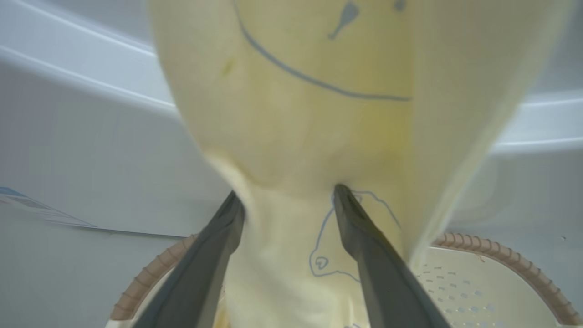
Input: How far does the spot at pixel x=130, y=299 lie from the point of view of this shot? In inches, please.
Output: About 5.6 inches
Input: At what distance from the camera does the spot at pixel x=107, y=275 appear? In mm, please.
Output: About 249 millimetres
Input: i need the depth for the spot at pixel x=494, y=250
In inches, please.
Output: About 6.1 inches
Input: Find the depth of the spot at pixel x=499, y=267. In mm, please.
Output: About 155 millimetres
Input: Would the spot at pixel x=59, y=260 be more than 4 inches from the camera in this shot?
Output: Yep
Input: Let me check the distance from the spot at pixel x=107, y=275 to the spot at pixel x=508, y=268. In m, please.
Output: About 0.387 metres
